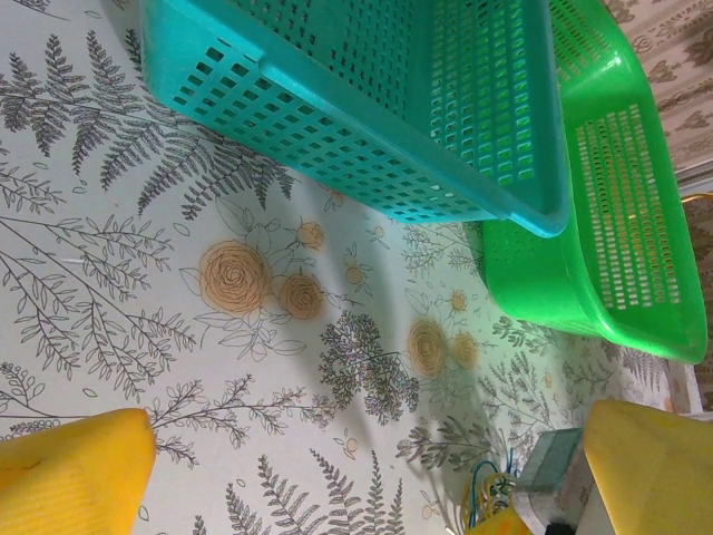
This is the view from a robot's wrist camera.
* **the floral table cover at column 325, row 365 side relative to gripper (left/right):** left
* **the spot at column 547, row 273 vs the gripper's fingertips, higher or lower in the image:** higher
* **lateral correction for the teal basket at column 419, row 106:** 1.8in right
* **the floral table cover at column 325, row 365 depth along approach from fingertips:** 5.2in
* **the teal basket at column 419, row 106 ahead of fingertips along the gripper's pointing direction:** 12.5in
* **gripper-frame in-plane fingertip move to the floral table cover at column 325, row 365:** 0.9in left, 3.5in down
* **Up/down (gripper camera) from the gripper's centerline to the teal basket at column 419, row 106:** up
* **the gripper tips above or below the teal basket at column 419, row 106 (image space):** below
